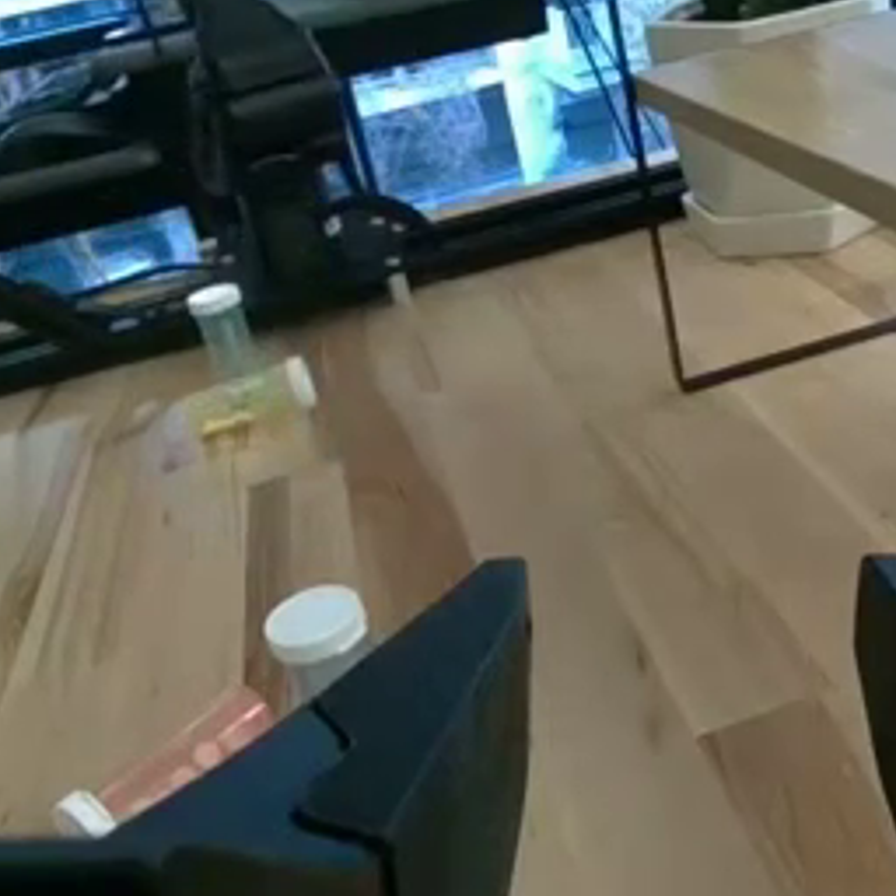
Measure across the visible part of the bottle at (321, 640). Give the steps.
True size: about 2.4 cm
Opposite edges: (276, 656), (365, 626)
Size in the image = sqrt((365 - 276)^2 + (656 - 626)^2) = 94 px
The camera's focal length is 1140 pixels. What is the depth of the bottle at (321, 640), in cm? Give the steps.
Depth = focal length * true size / size in the image = 1140 * 2.4 / 94 = 29.1 cm
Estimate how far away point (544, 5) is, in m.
1.09
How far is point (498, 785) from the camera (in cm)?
8.5
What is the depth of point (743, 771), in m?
0.31
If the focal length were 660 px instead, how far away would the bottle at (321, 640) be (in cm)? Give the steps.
Depth = focal length * true size / size in the image = 660 * 2.4 / 94 = 16.9 cm
